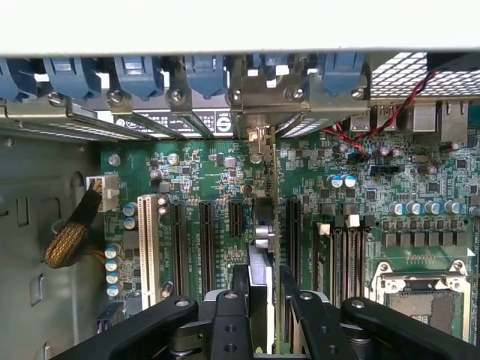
Depth to the motherboard located at [211, 188], please.
=> approximately 21.1 centimeters
Depth to the surface at [321, 106], please.
=> approximately 9.9 centimeters
Depth to the surface at [386, 193], please.
=> approximately 21.2 centimeters
Depth to the surface at [28, 262], please.
=> approximately 14.7 centimeters
Depth to the surface at [344, 88], please.
=> approximately 9.1 centimeters
